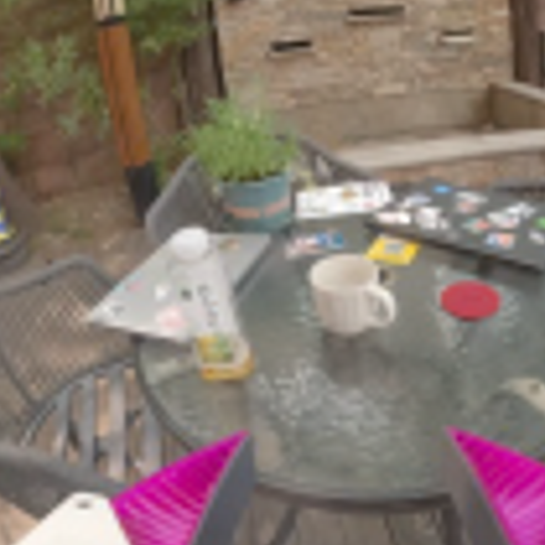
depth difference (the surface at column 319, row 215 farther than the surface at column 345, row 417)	421 millimeters
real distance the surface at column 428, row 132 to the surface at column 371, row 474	3650 millimeters
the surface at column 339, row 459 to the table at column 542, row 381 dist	269 millimeters
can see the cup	Yes
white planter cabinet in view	No
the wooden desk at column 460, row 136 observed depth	Not in this picture
